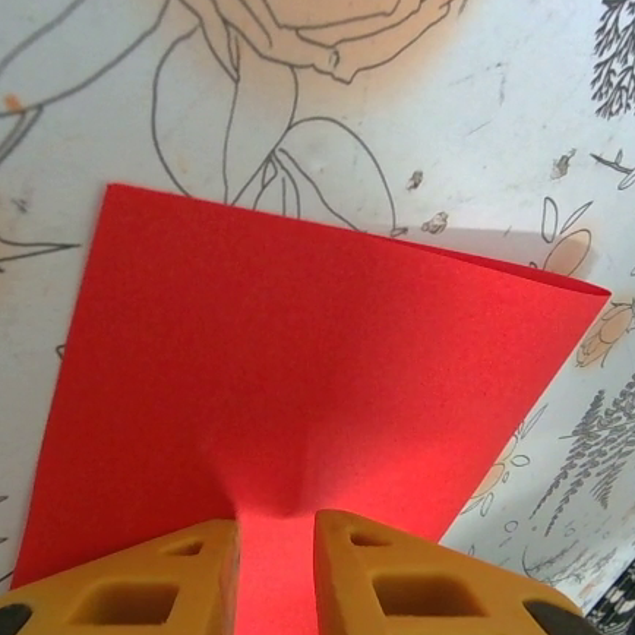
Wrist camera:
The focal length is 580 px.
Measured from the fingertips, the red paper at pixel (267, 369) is 0.03 metres away.
